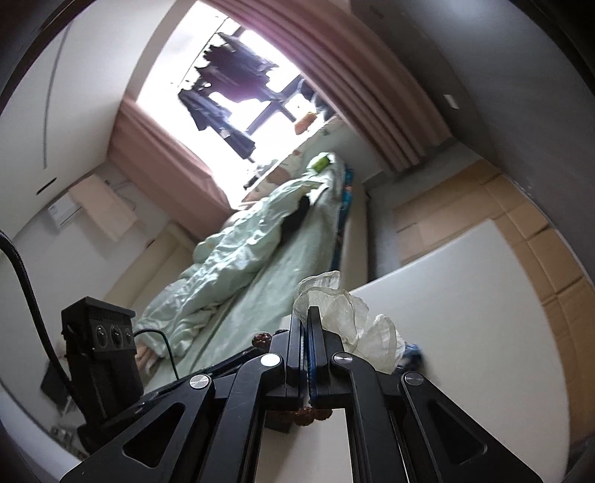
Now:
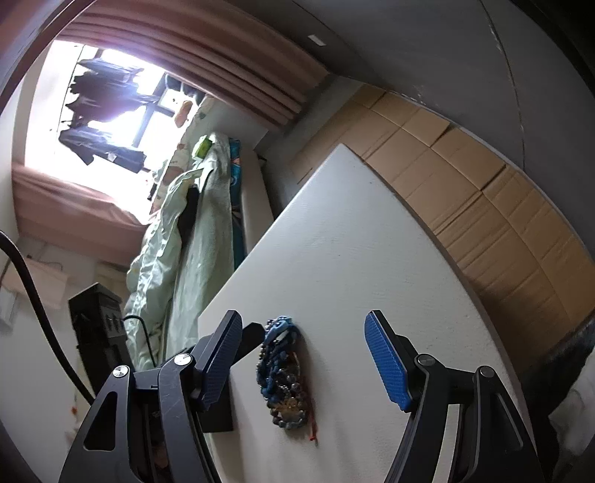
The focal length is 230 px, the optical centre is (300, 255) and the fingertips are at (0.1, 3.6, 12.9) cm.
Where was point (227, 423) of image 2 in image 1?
[286, 425]
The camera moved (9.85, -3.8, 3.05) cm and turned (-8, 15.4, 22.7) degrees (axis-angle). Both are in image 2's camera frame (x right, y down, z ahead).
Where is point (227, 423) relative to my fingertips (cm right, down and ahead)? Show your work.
In image 1: (286, 425)
Lens distortion: too large to triangulate
Depth by eye ~ 24.9 cm
Right of the camera ~ -10.3 cm
Down from the camera ~ 23.7 cm
Offset = (right, down, depth) - fingertips = (-10.3, 23.7, 24.9) - (0.1, 3.6, 12.9) = (-10.4, 20.1, 12.0) cm
Would the fingertips close on that exact spot? no
